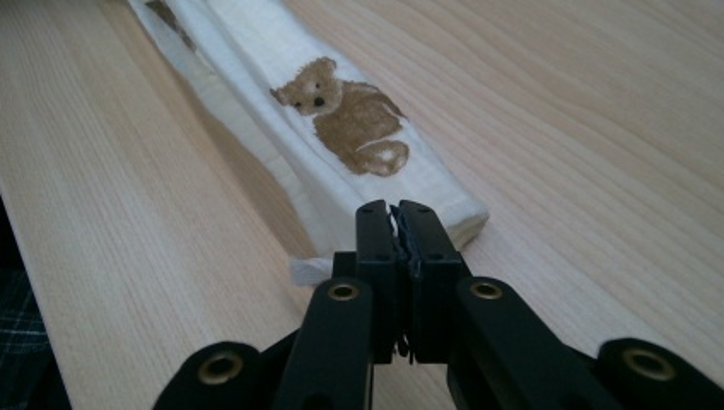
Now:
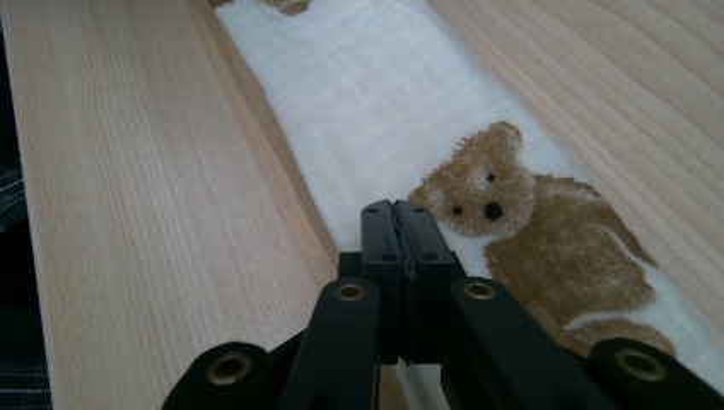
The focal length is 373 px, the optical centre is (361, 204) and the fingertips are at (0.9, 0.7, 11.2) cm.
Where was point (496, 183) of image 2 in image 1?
[321, 88]
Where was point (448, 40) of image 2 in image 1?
[290, 16]
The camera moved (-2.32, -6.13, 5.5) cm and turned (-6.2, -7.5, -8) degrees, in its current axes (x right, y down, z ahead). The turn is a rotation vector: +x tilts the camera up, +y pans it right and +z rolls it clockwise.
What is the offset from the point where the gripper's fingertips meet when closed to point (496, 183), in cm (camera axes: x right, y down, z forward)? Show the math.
Same point in image 1: (321, 88)
Lens distortion: small
Corrected for the turn = (321, 88) rotated by (6.2, 7.5, 8) degrees = (389, 41)
Parallax in y = 41 − 183 = -142 px
Pixels from centre = 41 − 204 = -163 px
Depth = (focal length × move down − pixels from centre × move ahead) ÷ parallax = (373 × (-6.13) − (-163) × 5.5) ÷ (-142) = (-2286.49 − (-896.5)) ÷ (-142) = -1389.99 ÷ (-142) = 9.8 cm
Right of the camera = (x − centre x) × depth ÷ focal length = (496 − 361) × 9.8 ÷ 373 = 3.5 cm
Down from the camera = (y − centre y) × depth ÷ focal length = (183 − 204) × 9.8 ÷ 373 = -0.6 cm
Offset = (right, down, depth) − fingertips = (3.5, -0.6, 9.8) − (0.9, 0.7, 11.2) = (2.6, -1.3, -1.4) cm
If I closed now, would that point be between the fingertips? maybe
